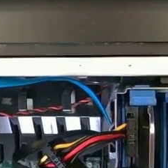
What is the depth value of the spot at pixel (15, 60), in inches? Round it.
~7 in
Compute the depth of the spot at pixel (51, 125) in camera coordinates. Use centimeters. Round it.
~24 cm
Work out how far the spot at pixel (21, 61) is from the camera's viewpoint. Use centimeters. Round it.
~16 cm
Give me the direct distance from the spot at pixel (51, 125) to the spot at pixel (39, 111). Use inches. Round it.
~1 in
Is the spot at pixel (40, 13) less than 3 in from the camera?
No
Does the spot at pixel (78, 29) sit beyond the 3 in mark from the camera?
Yes
